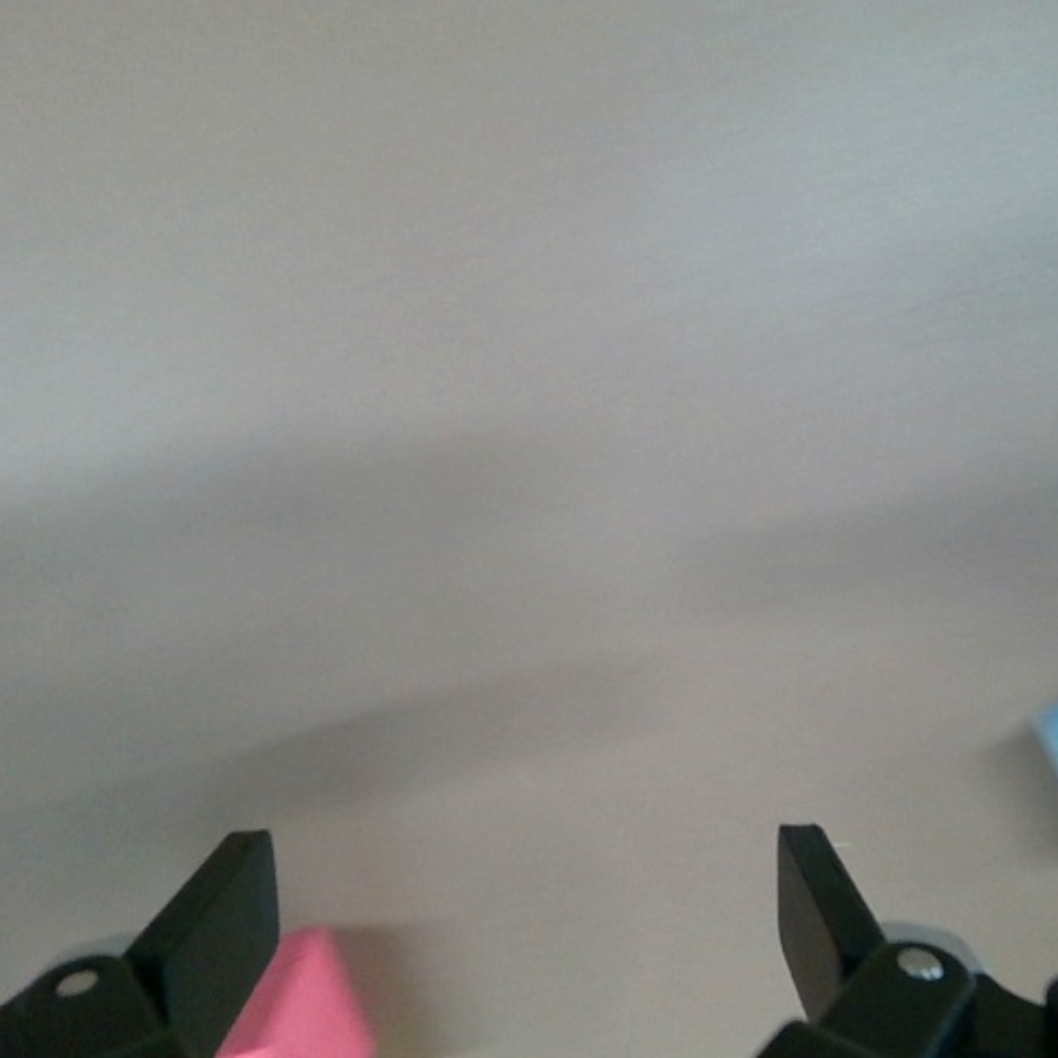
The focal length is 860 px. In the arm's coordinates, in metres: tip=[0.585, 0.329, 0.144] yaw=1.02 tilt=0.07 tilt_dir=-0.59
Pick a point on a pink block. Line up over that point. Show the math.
Pink block: pixel (303, 1012)
Going straight down, the gripper lands at: (552, 623)
Error right in the picture: about -0.089 m
Error up in the picture: about -0.131 m
Picture right, in the arm's axes = (cos(yaw), sin(yaw)) = (cos(1.02), sin(1.02)) = (0.523, 0.852)
Picture up, in the arm's axes = (-sin(yaw), cos(yaw)) = (-0.852, 0.523)
Move = error right * picture right + error up * picture up = -0.089 * (0.523, 0.852) + (-0.131) * (-0.852, 0.523) = (0.065, -0.144) m
Goal = tip + move = (0.585, 0.329) + (0.065, -0.144) = (0.650, 0.185) m
Distance to move = sqrt(0.065^2 + (-0.144)^2) = 0.158 m
Lined up before the move (within 0.02 m)? 0.158 >= 0.02, so no
